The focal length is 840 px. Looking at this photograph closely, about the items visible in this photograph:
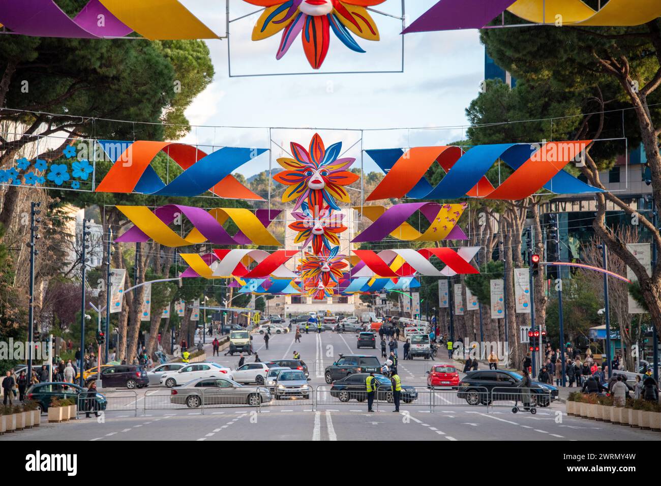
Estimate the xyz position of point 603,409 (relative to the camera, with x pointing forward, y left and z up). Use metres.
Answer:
(28.08, -9.10, -5.54)

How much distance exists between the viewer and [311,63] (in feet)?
57.2

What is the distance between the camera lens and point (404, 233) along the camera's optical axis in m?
32.0

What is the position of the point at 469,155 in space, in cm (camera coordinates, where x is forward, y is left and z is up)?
(2470, -406, 255)

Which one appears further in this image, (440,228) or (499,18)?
(440,228)

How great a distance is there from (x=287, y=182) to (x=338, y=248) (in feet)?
40.2

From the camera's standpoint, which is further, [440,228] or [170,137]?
[170,137]

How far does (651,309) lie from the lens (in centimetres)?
2508

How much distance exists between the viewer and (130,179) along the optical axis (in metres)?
25.0

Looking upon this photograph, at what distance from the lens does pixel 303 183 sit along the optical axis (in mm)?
29391

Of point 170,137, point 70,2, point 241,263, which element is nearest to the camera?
point 70,2

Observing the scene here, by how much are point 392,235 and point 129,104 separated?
10.6 m

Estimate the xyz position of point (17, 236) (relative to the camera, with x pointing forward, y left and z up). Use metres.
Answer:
(54.16, 20.13, 0.41)

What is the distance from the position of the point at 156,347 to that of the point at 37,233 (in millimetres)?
17054

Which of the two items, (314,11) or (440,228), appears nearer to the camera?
(314,11)

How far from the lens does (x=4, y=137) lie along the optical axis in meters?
43.3

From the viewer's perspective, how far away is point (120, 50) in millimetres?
26250

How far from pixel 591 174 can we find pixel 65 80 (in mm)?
17784

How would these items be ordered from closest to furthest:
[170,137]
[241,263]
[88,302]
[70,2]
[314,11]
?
[314,11] → [70,2] → [241,263] → [170,137] → [88,302]

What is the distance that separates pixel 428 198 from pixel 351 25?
10.1 m

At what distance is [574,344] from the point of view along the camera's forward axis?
69.6 meters

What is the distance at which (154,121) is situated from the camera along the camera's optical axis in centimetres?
3034
